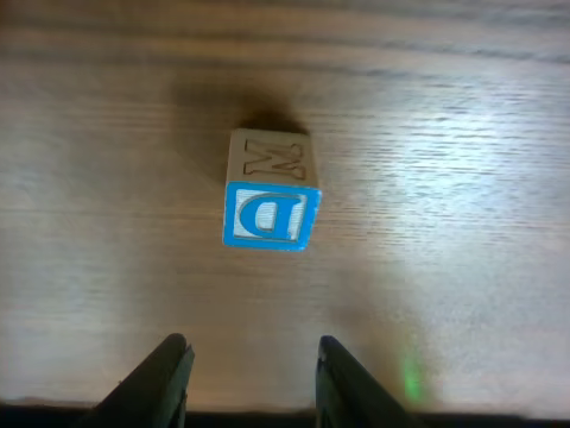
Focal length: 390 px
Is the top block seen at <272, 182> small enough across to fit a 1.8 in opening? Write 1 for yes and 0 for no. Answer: 1
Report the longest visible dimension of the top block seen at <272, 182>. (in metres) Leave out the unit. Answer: 0.041
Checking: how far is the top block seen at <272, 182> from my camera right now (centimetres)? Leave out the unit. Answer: 11.8
